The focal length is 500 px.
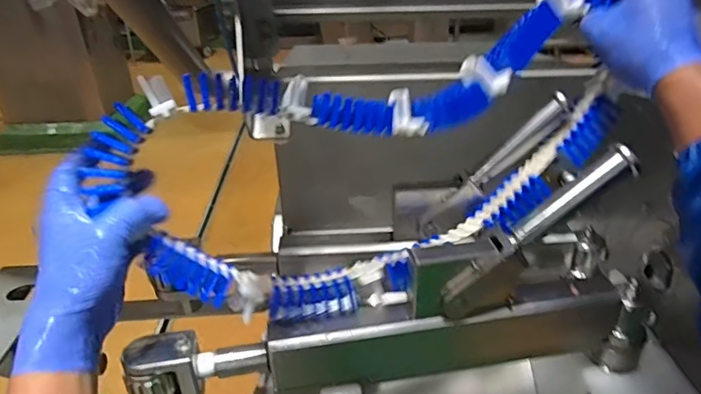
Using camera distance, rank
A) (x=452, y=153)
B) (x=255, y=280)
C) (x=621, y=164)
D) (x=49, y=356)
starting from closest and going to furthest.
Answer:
(x=49, y=356), (x=621, y=164), (x=255, y=280), (x=452, y=153)

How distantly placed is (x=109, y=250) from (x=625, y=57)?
0.424 m

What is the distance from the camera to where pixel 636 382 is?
1.540ft

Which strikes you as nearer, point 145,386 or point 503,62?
point 145,386

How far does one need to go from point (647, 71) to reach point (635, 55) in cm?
1.8

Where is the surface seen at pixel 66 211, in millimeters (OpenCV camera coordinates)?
(-203, 11, 372)

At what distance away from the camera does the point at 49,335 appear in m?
0.325

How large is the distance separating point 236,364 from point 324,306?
8.6 centimetres

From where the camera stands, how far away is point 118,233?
0.352 meters

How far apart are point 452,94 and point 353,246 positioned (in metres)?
0.185

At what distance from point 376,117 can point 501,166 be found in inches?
5.82

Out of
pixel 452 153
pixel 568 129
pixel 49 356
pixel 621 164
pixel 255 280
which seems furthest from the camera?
pixel 452 153

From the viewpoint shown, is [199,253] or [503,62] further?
[503,62]

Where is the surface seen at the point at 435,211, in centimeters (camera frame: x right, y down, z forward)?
(8.7, 1.6, 50.9)

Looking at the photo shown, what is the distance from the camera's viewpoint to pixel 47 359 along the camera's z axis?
1.052 ft

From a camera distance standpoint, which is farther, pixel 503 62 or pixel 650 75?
pixel 503 62

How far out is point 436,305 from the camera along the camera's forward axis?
0.412 meters

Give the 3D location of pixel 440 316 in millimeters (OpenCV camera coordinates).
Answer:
(76, 101, 416)

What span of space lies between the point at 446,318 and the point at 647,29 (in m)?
0.287

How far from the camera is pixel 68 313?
1.091 ft

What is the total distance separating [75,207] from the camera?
378 mm

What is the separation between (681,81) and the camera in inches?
14.72

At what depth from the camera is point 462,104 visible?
460 mm
